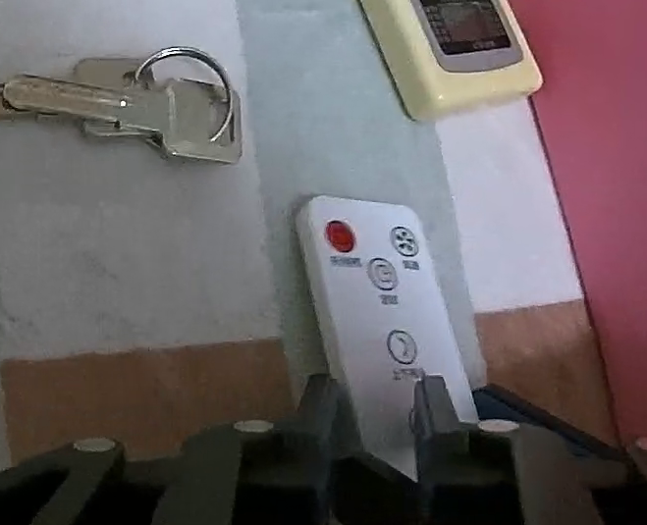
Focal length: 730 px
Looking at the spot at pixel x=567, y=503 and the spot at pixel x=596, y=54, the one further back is the spot at pixel x=596, y=54.
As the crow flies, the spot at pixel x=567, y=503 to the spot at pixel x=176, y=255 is 5 inches.
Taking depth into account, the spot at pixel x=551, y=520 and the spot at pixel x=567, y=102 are 7 inches apart.
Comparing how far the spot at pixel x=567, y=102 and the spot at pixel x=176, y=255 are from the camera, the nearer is the spot at pixel x=176, y=255.
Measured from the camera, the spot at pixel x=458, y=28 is 9 inches away.
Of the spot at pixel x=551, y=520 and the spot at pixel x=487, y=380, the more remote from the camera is the spot at pixel x=487, y=380.
